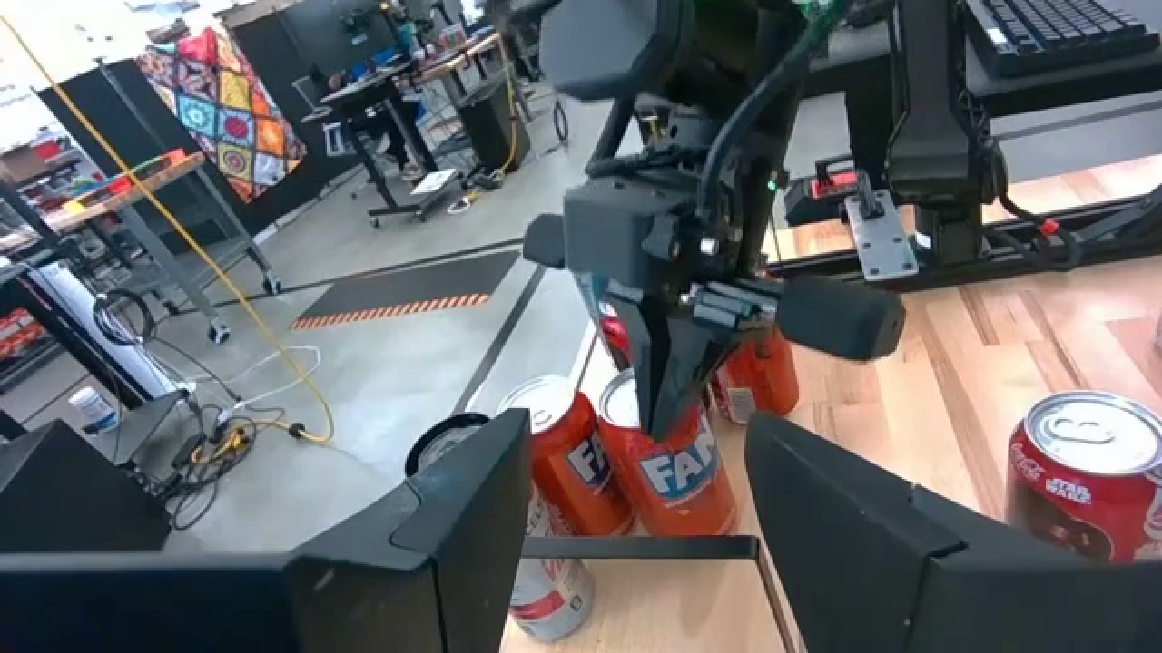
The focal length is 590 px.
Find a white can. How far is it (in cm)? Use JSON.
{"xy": [86, 399], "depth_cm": 277.4}
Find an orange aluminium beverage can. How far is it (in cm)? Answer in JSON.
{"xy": [672, 474], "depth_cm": 34.5}
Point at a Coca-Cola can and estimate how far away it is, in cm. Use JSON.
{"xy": [1086, 436], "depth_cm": 28.0}
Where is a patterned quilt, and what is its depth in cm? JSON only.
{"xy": [195, 69], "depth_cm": 483.7}
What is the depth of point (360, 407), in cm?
248.5
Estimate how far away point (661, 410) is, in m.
0.299
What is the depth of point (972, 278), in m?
0.567
